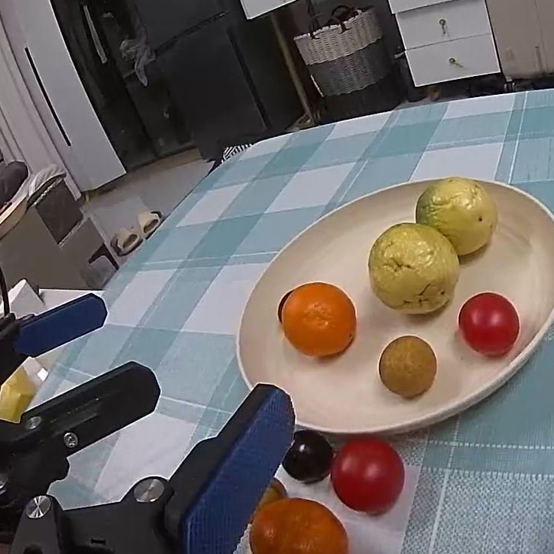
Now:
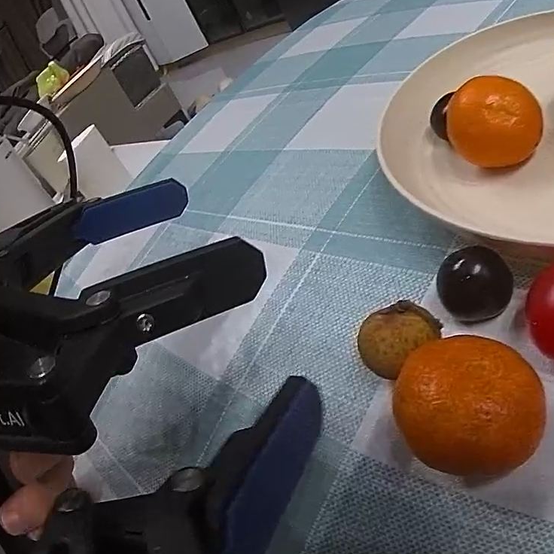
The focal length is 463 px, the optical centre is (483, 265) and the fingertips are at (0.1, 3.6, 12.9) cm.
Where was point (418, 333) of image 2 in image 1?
[266, 495]
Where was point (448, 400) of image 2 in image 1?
[276, 542]
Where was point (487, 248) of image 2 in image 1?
[309, 431]
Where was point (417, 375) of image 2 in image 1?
[260, 525]
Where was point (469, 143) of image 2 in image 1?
[298, 342]
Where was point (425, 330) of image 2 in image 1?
[270, 493]
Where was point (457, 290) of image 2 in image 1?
[292, 462]
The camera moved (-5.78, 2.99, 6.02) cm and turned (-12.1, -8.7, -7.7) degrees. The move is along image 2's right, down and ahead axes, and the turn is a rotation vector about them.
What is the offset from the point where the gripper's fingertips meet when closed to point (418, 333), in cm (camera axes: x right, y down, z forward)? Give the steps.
Same point in image 1: (266, 495)
Lens distortion: too large to triangulate
Depth by eye ≈ 13.7 cm
Right of the camera = (x - centre x) · depth / focal length = (418 - 483) · 13.7 / 463 = -1.9 cm
Down from the camera = (y - centre y) · depth / focal length = (333 - 265) · 13.7 / 463 = 2.0 cm
From the fingertips = (right, down, depth) - fingertips = (-1.9, 2.0, 13.7) - (0.1, 3.6, 12.9) = (-2.0, -1.6, 0.8) cm
Between the fingers? maybe
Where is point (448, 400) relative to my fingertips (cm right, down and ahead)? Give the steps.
Same point in image 1: (276, 542)
Lens distortion: too large to triangulate
Depth by eye ≈ 10.4 cm
Right of the camera = (x - centre x) · depth / focal length = (448 - 483) · 10.4 / 463 = -0.8 cm
Down from the camera = (y - centre y) · depth / focal length = (400 - 265) · 10.4 / 463 = 3.0 cm
From the fingertips = (right, down, depth) - fingertips = (-0.8, 3.0, 10.4) - (0.1, 3.6, 12.9) = (-0.9, -0.6, -2.5) cm
Between the fingers? maybe
